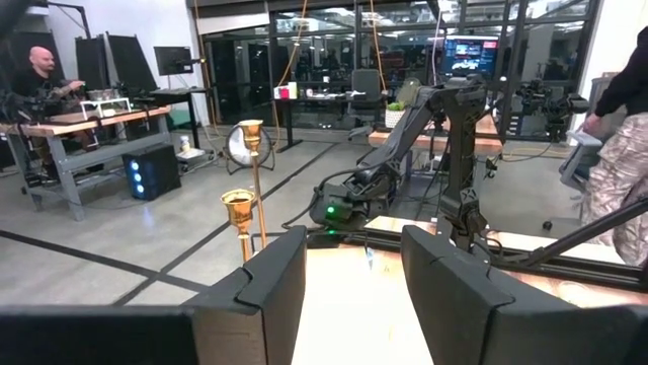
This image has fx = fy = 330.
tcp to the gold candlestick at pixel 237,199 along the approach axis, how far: roughly 0.197 m
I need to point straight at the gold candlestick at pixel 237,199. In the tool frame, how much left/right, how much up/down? left: 0.097 m, down: 0.065 m
